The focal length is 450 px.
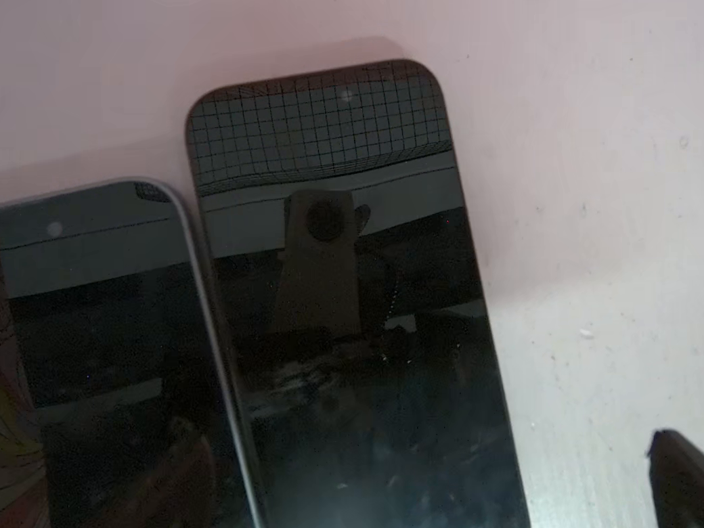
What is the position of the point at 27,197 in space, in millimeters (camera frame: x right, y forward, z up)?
(-76, 123, 16)

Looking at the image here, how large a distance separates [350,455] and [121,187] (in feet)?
0.30

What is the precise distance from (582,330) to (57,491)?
0.493ft

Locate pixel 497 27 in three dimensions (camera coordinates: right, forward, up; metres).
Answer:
(0.049, 0.138, 0.074)

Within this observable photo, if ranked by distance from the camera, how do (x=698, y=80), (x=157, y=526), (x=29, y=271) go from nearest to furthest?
(x=157, y=526), (x=29, y=271), (x=698, y=80)

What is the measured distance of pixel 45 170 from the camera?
0.430 feet

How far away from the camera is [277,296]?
0.13 meters

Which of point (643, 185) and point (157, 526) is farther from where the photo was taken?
point (643, 185)

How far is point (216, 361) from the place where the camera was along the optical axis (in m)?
0.13

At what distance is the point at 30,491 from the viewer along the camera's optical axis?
0.13 metres

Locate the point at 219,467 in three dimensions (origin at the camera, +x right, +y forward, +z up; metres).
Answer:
(-0.032, 0.132, -0.048)

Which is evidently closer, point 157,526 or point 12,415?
point 157,526

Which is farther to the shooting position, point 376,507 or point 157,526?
point 376,507

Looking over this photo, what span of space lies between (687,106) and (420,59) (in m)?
0.10

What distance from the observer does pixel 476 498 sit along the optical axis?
140 millimetres

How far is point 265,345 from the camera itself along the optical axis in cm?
13.1

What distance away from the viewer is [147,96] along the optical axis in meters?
0.13

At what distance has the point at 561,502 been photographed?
0.15 meters

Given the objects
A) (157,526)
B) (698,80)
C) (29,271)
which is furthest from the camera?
(698,80)

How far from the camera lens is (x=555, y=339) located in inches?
5.75

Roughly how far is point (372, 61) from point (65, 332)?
0.344ft

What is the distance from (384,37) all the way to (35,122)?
9.6 cm

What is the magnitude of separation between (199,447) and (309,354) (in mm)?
37
